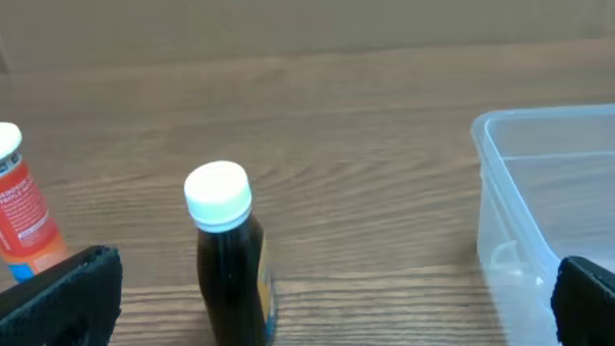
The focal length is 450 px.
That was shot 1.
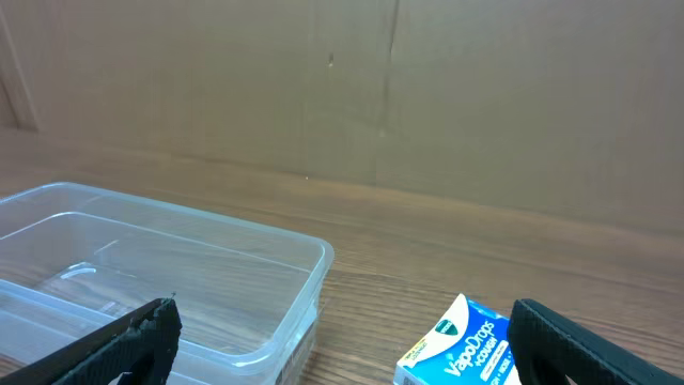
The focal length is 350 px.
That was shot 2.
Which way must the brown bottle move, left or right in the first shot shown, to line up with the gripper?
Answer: right
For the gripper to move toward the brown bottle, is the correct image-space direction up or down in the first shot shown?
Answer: down
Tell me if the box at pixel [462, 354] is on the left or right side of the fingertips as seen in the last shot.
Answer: right
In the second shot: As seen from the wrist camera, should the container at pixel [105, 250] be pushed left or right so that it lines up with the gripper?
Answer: right
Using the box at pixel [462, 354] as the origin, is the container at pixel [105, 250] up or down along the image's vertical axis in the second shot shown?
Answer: up
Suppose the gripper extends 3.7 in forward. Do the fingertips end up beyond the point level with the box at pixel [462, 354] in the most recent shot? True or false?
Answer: False.
